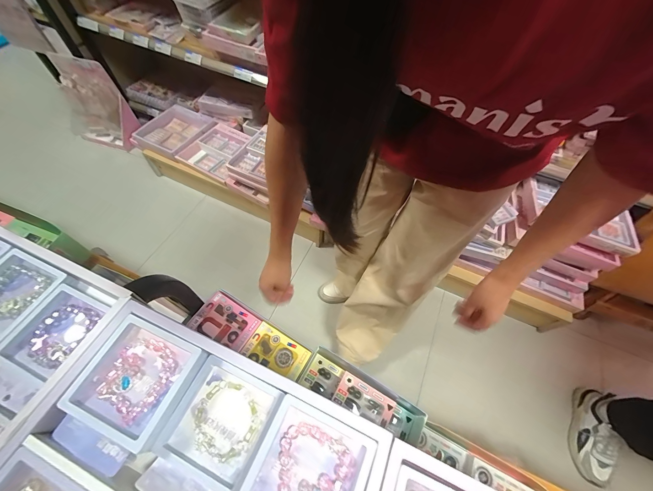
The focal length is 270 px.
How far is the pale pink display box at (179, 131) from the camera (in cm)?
122.6
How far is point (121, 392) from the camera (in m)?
0.25
